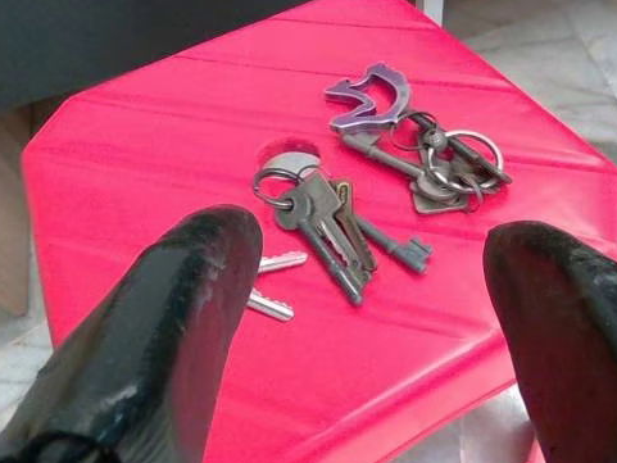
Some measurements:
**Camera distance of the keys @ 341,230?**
226 mm

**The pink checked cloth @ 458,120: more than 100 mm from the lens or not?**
no pink checked cloth in view

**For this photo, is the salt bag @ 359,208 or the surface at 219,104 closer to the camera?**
no salt bag in this image

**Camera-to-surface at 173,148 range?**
285 mm

